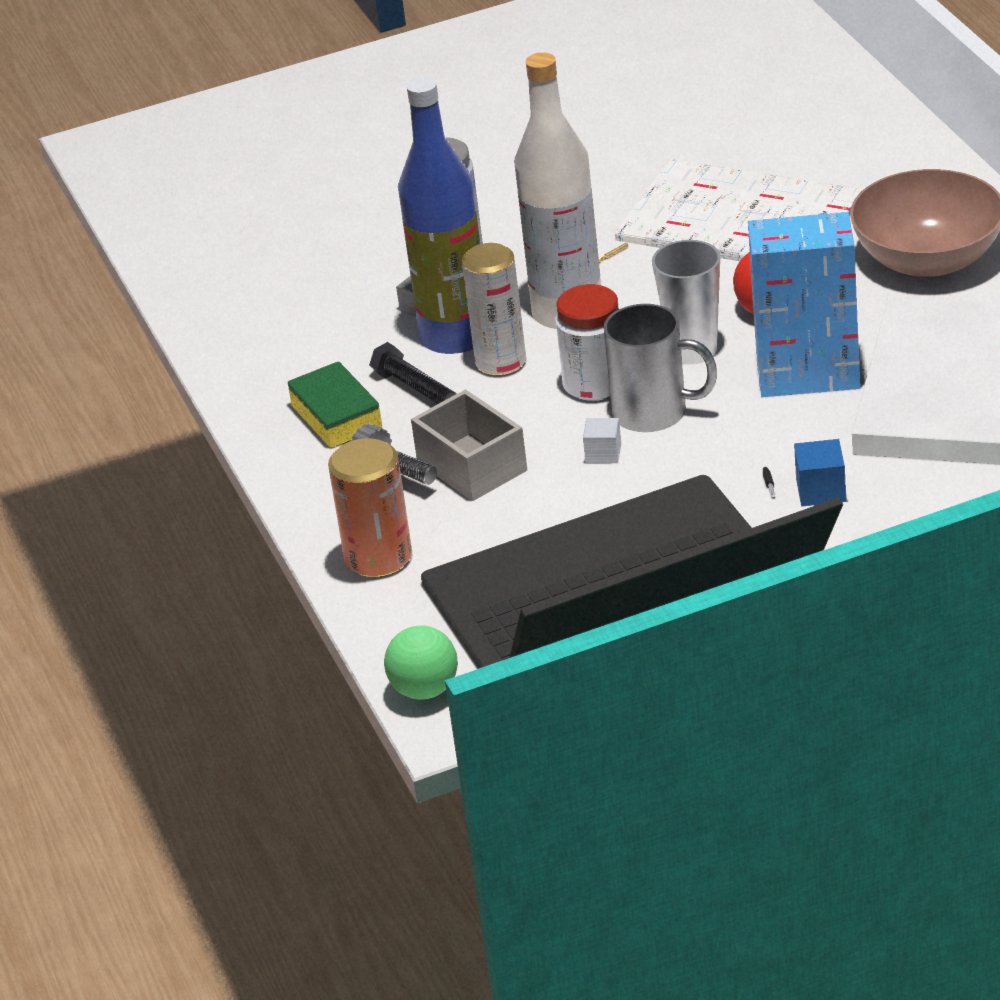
From where the picture was taken, the box @ x=804, y=304 is about 3.12m away.
From where the picture was taken, the can @ x=370, y=507 is about 2.97m away.
From where the picture was taken, the book @ x=723, y=205 is about 3.46m away.
From where the picture was taken, the sponge @ x=333, y=403 is about 3.20m away.
From where the picture was taken, point x=383, y=500 is about 2.97m away.
From where the picture was taken, point x=774, y=346 is about 3.15m away.
Taking depth into account, the book @ x=723, y=205 and the box @ x=804, y=304 are 0.37m apart.
Between point x=955, y=180 and point x=633, y=934, the more distant from the lens is point x=955, y=180.
